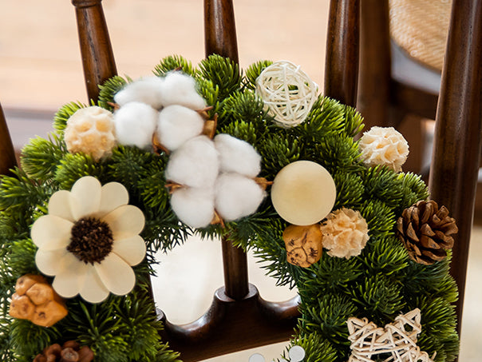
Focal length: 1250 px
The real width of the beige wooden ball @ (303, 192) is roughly 4 cm.
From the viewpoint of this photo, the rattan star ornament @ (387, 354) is 80 cm away.
